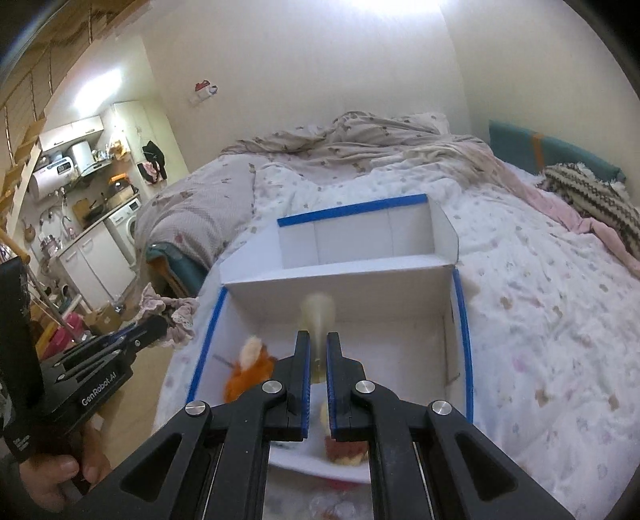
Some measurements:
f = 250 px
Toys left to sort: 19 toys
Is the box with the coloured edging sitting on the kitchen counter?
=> No, the box with the coloured edging is sitting on the bed.
Between the blue-edged box near [462, 320] and the spot at pixel [425, 232], what's closest to the camera?
=> The blue-edged box near [462, 320]
How far does the camera sit from the spot at pixel [477, 315]? Roughly is fine. Don't use digits.
=> Thirty-seven centimetres
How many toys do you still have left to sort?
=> 19 toys
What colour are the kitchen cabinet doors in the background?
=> White
Distance of the blue-edged box near [462, 320] relative to the orange-and-cream plush toy near [250, 370]? Roughly is fine. Don't use digits.
=> Twenty-six centimetres
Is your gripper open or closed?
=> Your gripper looks nearly closed, with only a narrow gap between the jaws.
